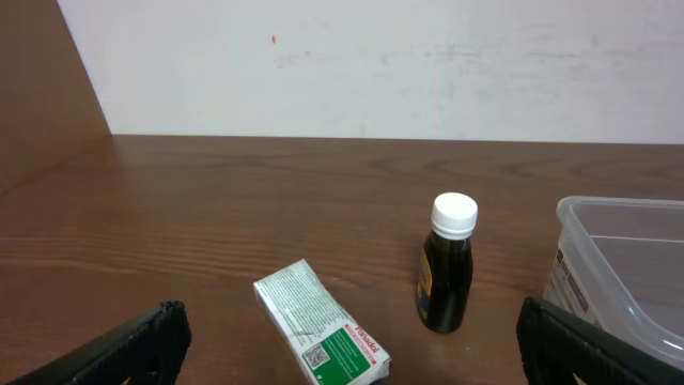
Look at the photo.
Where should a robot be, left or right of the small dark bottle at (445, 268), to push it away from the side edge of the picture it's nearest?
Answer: right
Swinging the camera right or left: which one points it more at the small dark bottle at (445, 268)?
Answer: right
